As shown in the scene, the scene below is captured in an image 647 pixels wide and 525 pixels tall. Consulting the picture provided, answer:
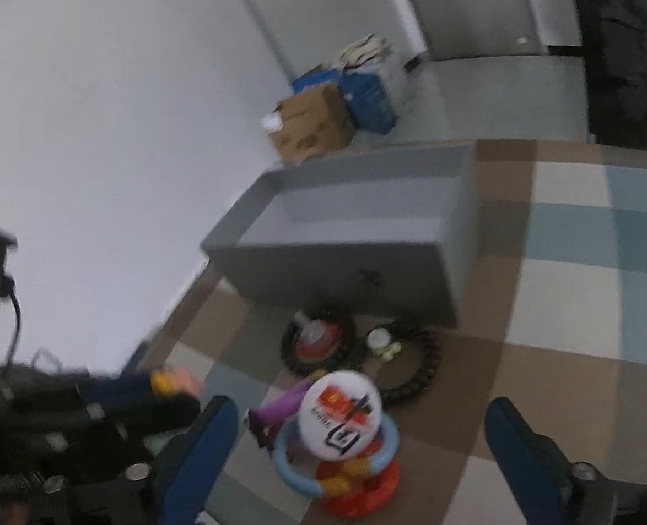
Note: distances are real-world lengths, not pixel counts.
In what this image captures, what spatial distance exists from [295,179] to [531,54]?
239.5 centimetres

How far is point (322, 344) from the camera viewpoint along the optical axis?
202 mm

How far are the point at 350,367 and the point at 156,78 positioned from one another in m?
1.12

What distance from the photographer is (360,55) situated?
1274 mm

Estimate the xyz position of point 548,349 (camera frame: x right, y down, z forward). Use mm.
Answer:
(111, 41, 138)

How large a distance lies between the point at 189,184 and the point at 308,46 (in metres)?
0.89

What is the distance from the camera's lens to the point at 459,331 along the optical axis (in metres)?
0.17

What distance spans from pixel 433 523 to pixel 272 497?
8.5cm

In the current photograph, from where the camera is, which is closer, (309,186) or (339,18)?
(309,186)

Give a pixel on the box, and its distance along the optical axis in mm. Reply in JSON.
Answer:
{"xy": [354, 259], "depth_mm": 171}

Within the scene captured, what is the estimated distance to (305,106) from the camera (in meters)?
1.08

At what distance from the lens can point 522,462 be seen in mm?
66

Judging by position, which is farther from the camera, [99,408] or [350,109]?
[350,109]

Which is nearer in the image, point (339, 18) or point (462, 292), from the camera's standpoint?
point (462, 292)

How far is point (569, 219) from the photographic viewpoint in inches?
7.40

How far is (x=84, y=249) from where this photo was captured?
0.81 m

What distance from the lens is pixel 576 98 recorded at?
108.8 centimetres

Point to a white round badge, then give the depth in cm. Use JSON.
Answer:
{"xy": [340, 416], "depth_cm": 13.8}

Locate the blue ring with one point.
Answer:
(294, 465)

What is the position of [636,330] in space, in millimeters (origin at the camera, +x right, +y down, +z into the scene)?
(158, 29, 116)
